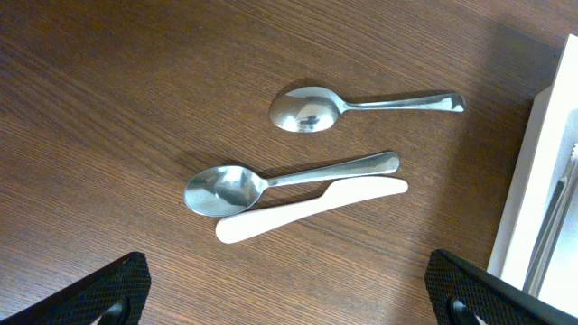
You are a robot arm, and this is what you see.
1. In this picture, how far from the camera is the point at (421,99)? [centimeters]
28.3 cm
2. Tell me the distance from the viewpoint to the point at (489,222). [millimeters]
276 mm
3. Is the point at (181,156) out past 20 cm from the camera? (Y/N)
Y
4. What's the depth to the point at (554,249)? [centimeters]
26.9 cm
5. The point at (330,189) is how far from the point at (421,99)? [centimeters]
12.6 cm
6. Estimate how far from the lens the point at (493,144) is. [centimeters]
28.7 cm
